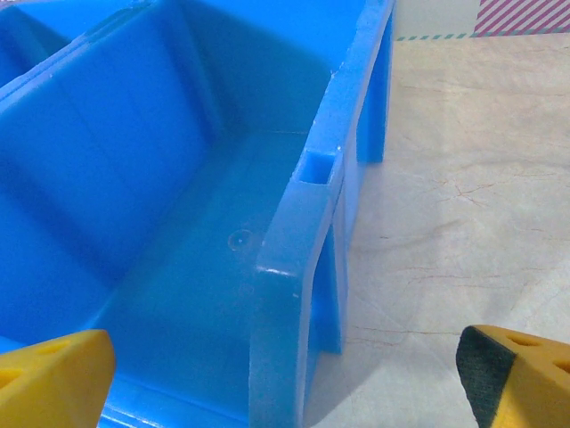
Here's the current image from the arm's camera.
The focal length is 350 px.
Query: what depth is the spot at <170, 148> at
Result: Around 24.4 cm.
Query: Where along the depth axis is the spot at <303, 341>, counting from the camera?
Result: Roughly 7.5 cm.
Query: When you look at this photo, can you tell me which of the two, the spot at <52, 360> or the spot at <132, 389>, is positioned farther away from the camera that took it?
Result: The more distant is the spot at <132, 389>.
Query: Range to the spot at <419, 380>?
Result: I'd estimate 15.3 cm.
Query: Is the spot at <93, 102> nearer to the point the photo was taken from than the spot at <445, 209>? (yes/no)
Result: Yes
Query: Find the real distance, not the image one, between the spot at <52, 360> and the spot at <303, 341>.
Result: Around 5.2 cm.
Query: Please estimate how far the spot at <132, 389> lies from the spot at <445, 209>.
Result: Roughly 18.8 cm.
